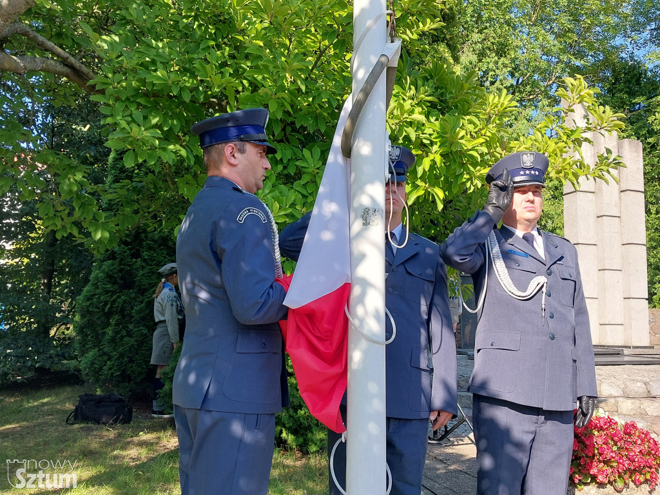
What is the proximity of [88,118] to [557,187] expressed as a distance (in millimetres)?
16080

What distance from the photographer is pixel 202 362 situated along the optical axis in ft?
7.22

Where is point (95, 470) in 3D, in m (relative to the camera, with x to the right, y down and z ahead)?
(-2.16, 2.05, 5.32)

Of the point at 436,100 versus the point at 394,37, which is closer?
the point at 394,37

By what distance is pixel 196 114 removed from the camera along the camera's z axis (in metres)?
3.86

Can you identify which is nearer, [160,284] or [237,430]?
[237,430]

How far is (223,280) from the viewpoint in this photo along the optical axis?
7.04ft

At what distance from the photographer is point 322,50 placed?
3.85 meters

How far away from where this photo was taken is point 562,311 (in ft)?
9.60

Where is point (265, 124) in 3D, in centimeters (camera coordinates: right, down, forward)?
(-28, -52, 247)

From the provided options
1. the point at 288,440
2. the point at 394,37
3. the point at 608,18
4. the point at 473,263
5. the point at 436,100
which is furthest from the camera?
the point at 608,18

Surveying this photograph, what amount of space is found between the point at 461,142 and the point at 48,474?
4608 mm

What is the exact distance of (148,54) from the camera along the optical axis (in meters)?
3.43

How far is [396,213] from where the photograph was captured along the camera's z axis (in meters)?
2.94

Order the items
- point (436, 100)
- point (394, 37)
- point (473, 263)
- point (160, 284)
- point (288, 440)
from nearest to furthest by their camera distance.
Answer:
point (394, 37) < point (473, 263) < point (436, 100) < point (288, 440) < point (160, 284)

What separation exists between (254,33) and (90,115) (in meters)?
8.62

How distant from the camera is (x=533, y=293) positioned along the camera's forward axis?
2.90m

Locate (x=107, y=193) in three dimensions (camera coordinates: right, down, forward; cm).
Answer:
(-175, -43, 455)

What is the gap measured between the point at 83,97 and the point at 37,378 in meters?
6.43

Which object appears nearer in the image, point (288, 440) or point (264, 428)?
point (264, 428)

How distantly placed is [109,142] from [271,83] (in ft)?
3.21

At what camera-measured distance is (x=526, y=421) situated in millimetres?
2756

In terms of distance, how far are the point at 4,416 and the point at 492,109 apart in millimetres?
8014
